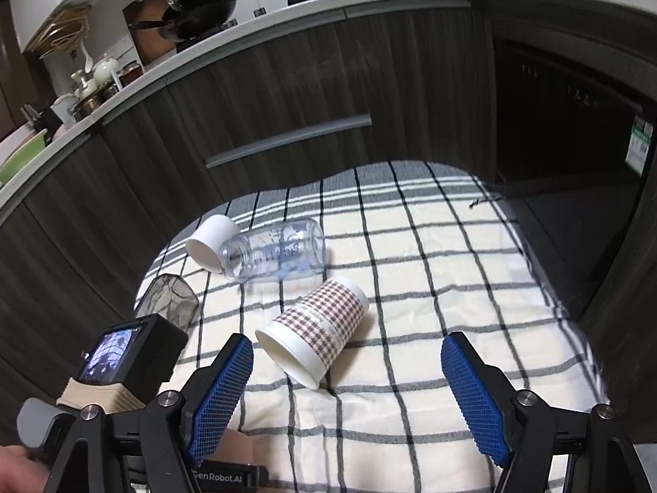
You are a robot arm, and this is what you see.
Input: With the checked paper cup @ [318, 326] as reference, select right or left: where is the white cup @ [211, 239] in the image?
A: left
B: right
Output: A
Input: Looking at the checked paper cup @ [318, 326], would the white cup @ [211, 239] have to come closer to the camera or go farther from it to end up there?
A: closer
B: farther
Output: A
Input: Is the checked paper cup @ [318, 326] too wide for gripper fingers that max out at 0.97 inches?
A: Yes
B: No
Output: A
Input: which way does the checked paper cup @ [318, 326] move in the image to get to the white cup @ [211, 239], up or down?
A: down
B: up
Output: B
